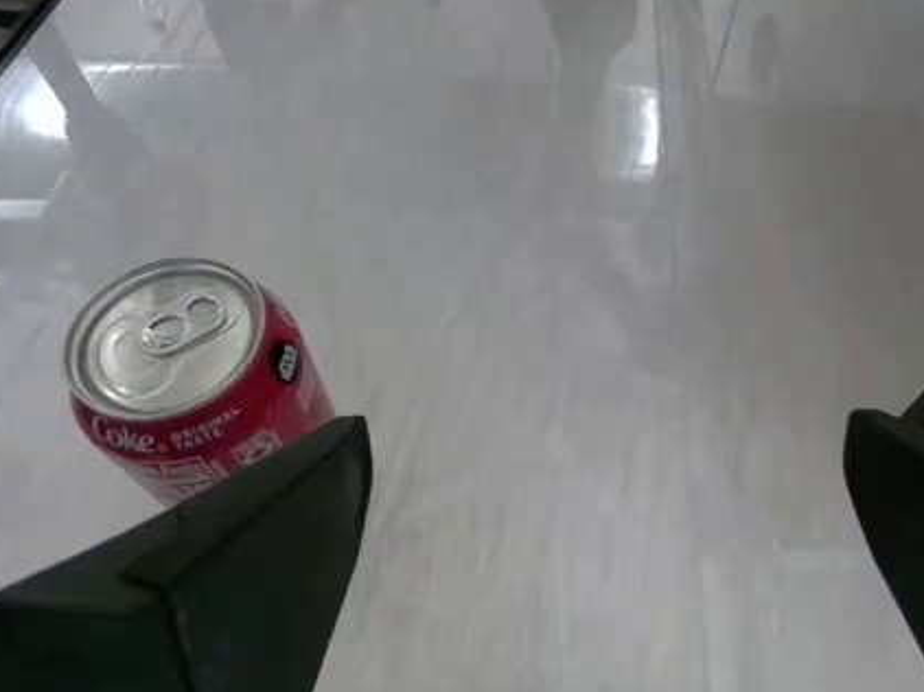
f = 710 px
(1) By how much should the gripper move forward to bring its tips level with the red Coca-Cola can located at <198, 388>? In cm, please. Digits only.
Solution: 7.8
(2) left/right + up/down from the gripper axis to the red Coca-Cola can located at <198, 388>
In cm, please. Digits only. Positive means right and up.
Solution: [-10.3, -2.3]
